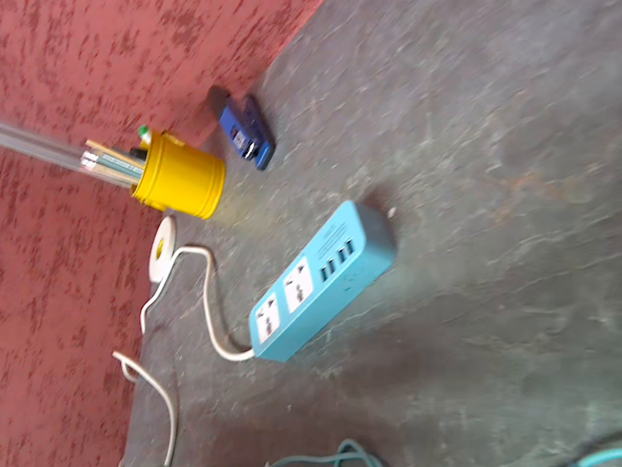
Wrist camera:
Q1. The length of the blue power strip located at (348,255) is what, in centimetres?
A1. 15.7cm or so.

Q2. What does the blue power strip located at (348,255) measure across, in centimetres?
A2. It measures about 5.6cm.

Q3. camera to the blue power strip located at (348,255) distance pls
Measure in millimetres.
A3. Roughly 299mm from the viewpoint.

